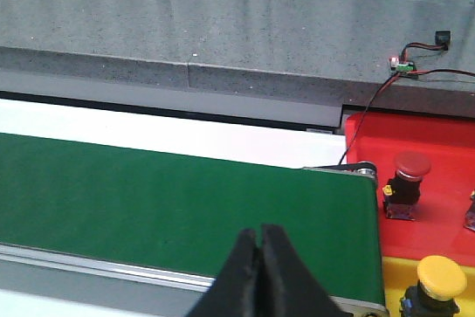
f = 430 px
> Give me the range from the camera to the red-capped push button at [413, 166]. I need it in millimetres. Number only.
453
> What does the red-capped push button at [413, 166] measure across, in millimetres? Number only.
35
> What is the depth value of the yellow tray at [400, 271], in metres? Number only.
0.414
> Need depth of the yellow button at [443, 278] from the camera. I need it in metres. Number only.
0.342
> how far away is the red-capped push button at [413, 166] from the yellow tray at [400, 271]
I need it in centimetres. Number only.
10.9
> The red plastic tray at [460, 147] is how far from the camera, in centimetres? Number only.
60.1
